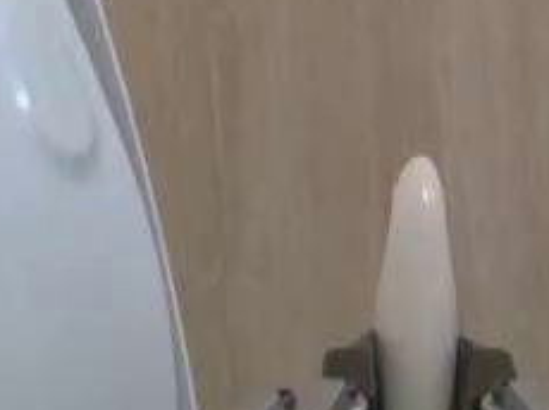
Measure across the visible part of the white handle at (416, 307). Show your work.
Real span ≈ 2.2 cm
Edge pixels: (375, 307), (457, 307)
Span in pixels = 457 - 375 = 82 px
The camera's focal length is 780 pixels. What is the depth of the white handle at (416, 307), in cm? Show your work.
Distance = focal length × real span / span in pixels = 780 × 2.2 / 82 = 20.9 cm
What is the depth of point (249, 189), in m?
0.58
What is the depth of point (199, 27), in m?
0.60
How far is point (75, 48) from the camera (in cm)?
25.5
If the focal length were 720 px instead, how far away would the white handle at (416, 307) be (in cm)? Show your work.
Distance = focal length × real span / span in pixels = 720 × 2.2 / 82 = 19.3 cm
